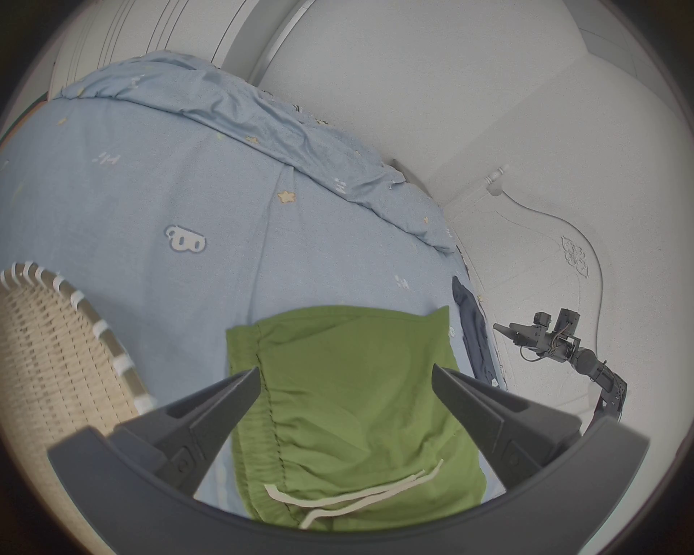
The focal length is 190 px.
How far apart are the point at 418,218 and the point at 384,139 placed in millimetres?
1032

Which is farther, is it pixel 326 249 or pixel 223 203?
pixel 326 249

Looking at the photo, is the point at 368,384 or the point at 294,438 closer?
the point at 294,438

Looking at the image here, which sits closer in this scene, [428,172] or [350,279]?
[350,279]

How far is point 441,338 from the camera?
0.346 meters

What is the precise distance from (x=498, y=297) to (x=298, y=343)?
3.434 feet

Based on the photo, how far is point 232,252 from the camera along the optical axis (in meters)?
0.204

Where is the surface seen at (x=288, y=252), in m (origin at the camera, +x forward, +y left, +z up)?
(0.260, 0.084, 0.037)

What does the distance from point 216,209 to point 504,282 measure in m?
1.163

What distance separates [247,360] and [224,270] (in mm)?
106

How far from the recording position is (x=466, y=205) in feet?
3.553

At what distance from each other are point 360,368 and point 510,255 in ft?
3.465

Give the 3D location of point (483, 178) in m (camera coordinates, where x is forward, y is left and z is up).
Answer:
(1.019, -0.937, 0.683)

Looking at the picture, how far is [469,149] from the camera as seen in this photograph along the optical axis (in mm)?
1182

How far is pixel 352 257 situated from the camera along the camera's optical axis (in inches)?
13.72

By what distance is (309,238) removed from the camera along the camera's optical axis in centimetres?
30.2

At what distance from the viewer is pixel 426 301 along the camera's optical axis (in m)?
0.458

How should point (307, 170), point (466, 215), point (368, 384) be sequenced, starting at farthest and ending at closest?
point (466, 215)
point (307, 170)
point (368, 384)

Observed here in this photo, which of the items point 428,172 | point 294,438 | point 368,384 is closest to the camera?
point 294,438

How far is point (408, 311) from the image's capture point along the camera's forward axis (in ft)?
1.258

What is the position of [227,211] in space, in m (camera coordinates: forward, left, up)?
(0.224, 0.165, 0.091)

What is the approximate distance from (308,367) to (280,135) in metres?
0.464

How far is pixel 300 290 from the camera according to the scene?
24.2 cm
